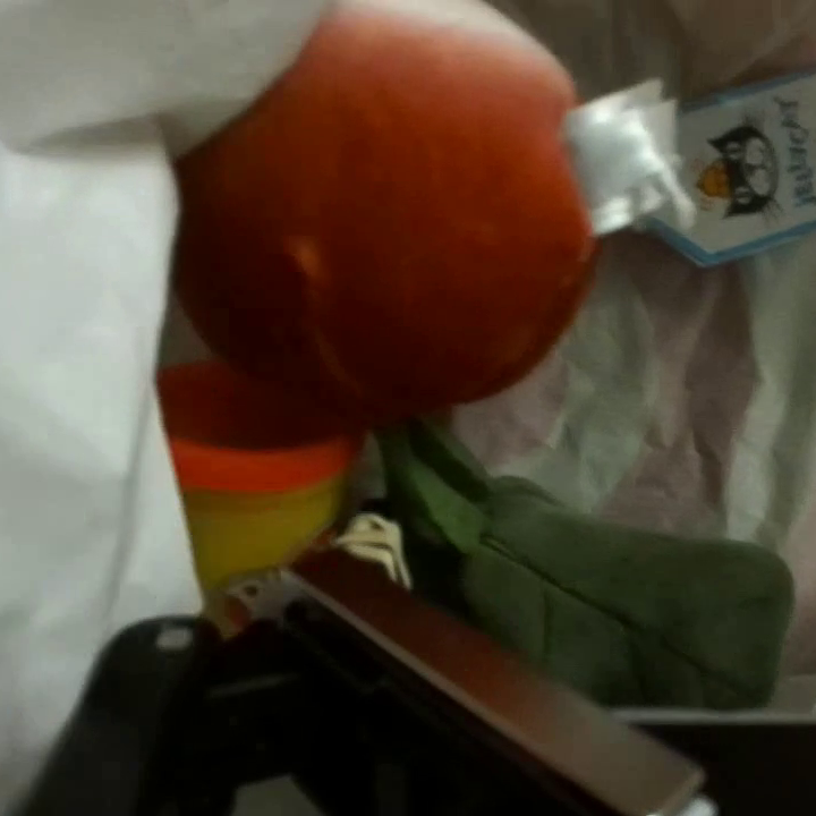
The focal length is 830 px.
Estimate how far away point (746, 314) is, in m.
0.19
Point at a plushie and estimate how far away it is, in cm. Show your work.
Position in the image: (387, 241)
Edge pixels: (247, 370), (558, 64)
Size in pixels = sqrt((558 - 247)^2 + (370 - 64)^2) = 436 px
True size: about 6.9 cm
Distance = focal length * true size / size in pixels = 830 * 6.9 / 436 = 13.1 cm
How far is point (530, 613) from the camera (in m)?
0.18
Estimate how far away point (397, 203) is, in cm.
12.0
